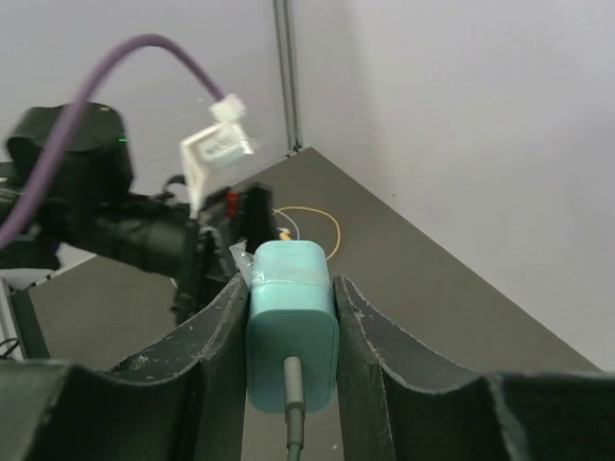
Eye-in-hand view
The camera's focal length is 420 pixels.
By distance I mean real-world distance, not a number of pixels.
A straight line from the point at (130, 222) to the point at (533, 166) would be 531mm long.
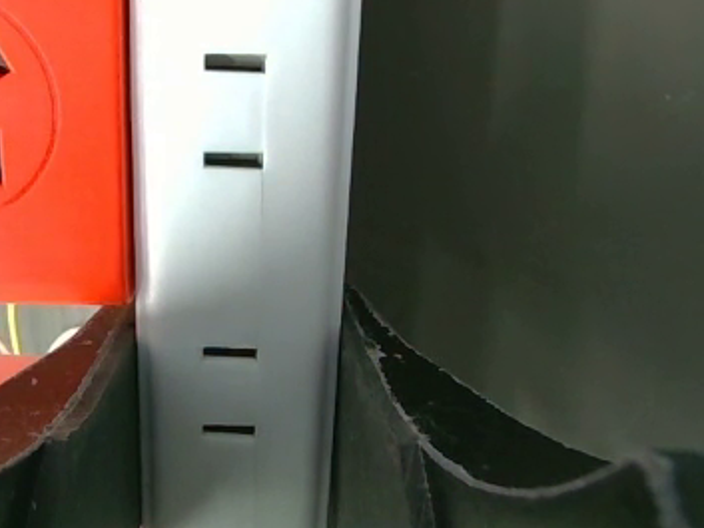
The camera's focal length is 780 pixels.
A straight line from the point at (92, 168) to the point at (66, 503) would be 48mm long.
